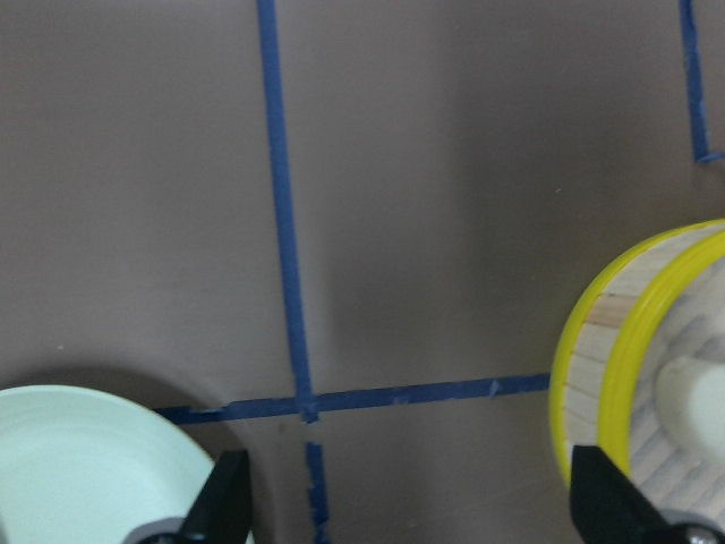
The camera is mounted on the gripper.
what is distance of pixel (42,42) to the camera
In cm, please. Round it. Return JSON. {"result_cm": 29}
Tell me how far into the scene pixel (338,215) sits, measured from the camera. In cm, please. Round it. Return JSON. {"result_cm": 30}
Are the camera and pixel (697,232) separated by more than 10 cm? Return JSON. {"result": true}
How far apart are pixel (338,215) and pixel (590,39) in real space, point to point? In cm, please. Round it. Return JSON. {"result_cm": 18}
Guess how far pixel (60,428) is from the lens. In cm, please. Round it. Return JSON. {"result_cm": 28}
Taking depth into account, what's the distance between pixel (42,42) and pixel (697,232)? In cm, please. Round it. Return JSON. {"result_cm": 36}
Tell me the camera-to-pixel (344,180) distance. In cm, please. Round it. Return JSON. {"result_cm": 30}
